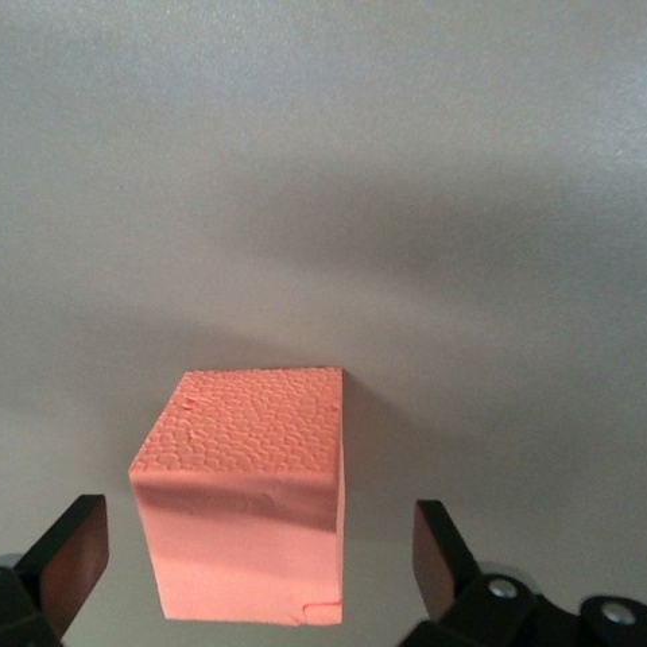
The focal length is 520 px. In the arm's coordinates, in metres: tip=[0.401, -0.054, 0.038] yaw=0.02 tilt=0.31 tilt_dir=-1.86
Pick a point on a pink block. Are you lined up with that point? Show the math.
Pink block: at (237, 471)
Where the gripper would land: (261, 526)
Error right in the image ~ -0.004 m
Error up in the image ~ 0.027 m
Image right, in the arm's axes = (cos(yaw), sin(yaw)) = (cos(0.02), sin(0.02)) = (1.000, 0.020)
Image up, in the arm's axes = (-sin(yaw), cos(yaw)) = (-0.020, 1.000)
Move = error right * image right + error up * image up = -0.004 * (1.000, 0.020) + 0.027 * (-0.020, 1.000) = (-0.005, 0.027) m
Target = tip + move = (0.401, -0.054) + (-0.005, 0.027) = (0.396, -0.027) m
Length of the move = sqrt((-0.005)**2 + 0.027**2) = 0.027 m
Lined up (within 0.02 m)? 0.027 >= 0.02, so no
